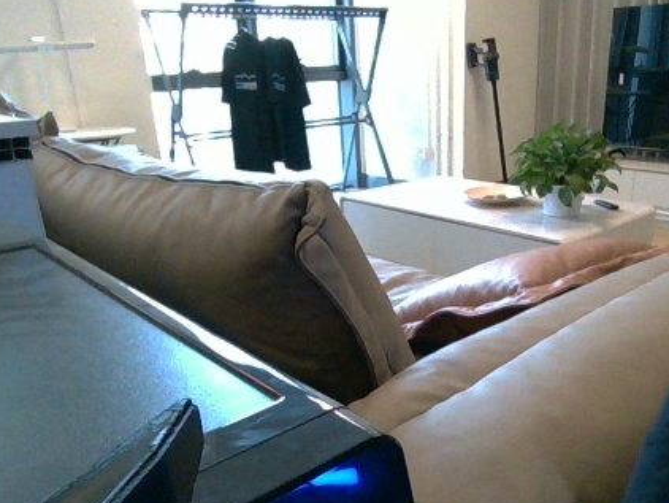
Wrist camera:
I'd like the distance from the camera to the beige sofa near (x=519, y=422).
Answer: 499 millimetres.
Distance from camera to the surface at (x=614, y=380) minus distance to the surface at (x=498, y=484): what is it?
Answer: 128 millimetres.
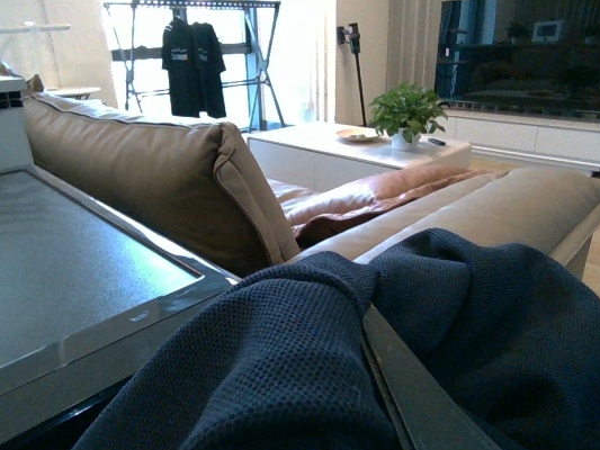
I'd like the distance from the camera to the brown sofa near (x=154, y=181).
Answer: 668 millimetres.
Distance from camera to the surface at (x=432, y=335) minus distance to the surface at (x=285, y=335): what is it?
Answer: 35 millimetres.
